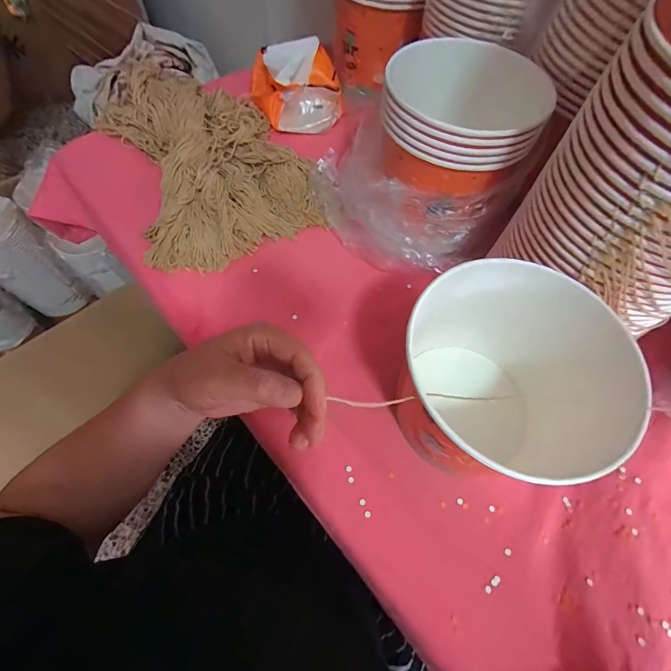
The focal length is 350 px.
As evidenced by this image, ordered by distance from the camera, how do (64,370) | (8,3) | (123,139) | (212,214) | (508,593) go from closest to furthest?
(508,593) → (212,214) → (123,139) → (64,370) → (8,3)

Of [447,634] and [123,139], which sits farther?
[123,139]

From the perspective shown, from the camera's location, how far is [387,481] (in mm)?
325

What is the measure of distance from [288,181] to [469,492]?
41.5 cm

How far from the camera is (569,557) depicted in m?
0.304

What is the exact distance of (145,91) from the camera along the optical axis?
485 millimetres

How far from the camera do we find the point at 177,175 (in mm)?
425

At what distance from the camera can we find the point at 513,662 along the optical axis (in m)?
0.270

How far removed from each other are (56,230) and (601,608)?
2.872 feet

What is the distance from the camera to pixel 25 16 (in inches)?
62.11

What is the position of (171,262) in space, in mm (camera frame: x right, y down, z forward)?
(-193, -86, 414)

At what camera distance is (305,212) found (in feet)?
1.454

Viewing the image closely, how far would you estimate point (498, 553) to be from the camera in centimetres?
30.4

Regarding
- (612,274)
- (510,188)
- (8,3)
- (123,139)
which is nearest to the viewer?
(612,274)

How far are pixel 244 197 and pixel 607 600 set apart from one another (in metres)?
0.530

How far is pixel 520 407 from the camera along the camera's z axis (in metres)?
0.349

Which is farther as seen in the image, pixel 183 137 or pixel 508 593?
pixel 183 137

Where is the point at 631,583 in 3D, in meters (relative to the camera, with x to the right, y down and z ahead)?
(0.251, 0.210, 0.297)

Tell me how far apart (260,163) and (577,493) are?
0.515m

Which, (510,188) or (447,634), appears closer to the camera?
(447,634)

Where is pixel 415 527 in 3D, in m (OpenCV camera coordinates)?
(0.072, 0.171, 0.314)

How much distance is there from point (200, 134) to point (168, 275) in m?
0.195

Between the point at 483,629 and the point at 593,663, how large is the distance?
0.081m
